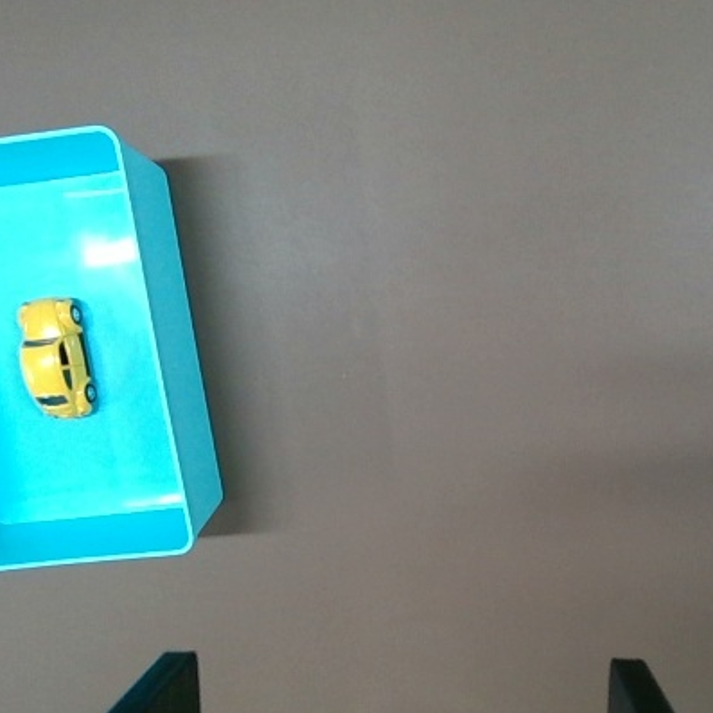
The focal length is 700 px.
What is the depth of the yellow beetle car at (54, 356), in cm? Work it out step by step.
Real size ~ 10.3 cm
Opposite edges: (44, 299), (66, 418)
Size in the image = sqrt((66 - 44)**2 + (418 - 299)**2) = 121 px
Distance = focal length * real size / size in the image = 700 * 10.3 / 121 = 59.6 cm
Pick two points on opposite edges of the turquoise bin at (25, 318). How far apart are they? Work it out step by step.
Real size ~ 32.4 cm
Opposite edges: (2, 139), (57, 563)
Size in the image = sqrt((57 - 2)**2 + (563 - 139)**2) = 428 px
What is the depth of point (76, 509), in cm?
65.0
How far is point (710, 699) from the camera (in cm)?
67.8
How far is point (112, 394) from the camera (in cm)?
62.7
